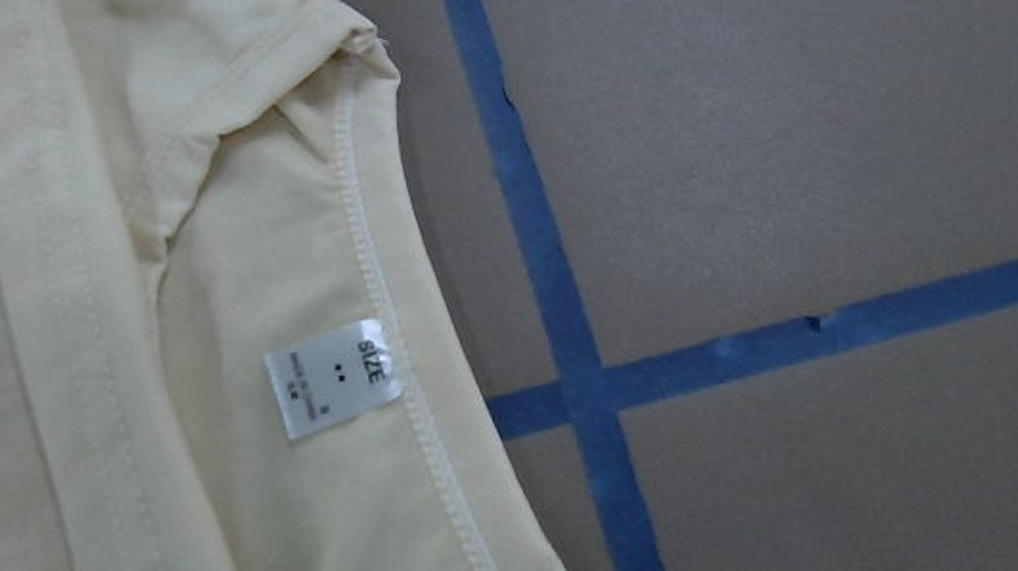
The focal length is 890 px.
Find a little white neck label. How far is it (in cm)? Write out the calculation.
Pixel: (336, 376)
Edge pixels: (276, 398), (390, 358)
Size in pixels = √((390 − 276)² + (398 − 358)²) = 121 px
Real size ≈ 2.6 cm
Distance from the camera = focal length × real size ÷ size in pixels = 890 × 2.6 ÷ 121 = 19.1 cm
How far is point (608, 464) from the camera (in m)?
0.182
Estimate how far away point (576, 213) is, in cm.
20.8
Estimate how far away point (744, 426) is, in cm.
18.4
